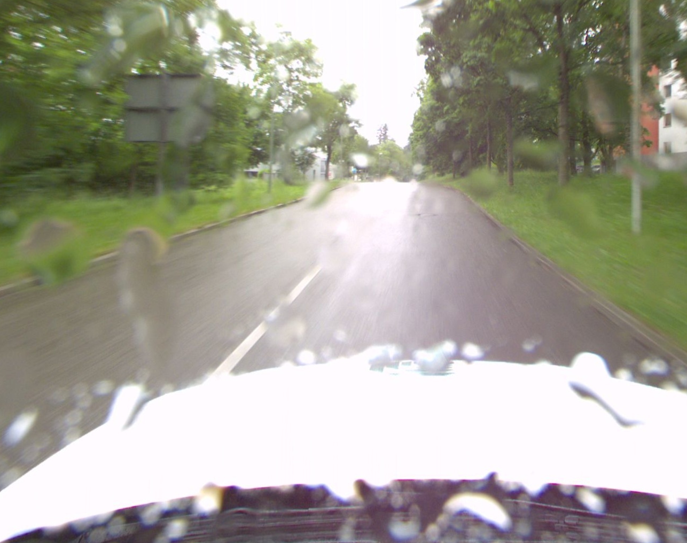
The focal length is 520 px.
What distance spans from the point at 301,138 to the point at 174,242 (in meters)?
28.8

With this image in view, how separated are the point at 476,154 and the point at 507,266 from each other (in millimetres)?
38156

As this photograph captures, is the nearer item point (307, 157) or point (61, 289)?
point (61, 289)

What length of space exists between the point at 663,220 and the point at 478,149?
125 ft

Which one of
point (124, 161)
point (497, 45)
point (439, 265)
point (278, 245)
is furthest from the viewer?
point (124, 161)

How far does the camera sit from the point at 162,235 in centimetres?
1149

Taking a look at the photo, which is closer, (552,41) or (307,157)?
(552,41)

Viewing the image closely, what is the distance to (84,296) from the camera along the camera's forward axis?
6.59 meters

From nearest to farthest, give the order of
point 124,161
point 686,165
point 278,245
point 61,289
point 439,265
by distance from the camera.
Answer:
point 61,289, point 439,265, point 278,245, point 686,165, point 124,161

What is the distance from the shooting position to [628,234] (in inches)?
318

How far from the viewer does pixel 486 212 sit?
51.1ft

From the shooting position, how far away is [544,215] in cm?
1270

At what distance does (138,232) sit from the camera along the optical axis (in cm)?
1119

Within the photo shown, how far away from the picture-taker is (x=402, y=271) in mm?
7461

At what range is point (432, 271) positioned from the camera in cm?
739

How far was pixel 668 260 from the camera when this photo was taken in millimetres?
6586

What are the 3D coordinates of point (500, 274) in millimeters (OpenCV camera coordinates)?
(2227, 45, 7205)

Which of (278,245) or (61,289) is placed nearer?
(61,289)

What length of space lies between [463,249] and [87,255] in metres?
6.18

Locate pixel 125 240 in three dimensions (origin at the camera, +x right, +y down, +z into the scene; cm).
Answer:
(-402, -63, 1036)

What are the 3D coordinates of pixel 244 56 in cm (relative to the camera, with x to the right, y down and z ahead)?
(-457, -978, 2330)

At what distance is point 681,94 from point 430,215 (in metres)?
12.4

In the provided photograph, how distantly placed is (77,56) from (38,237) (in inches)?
502
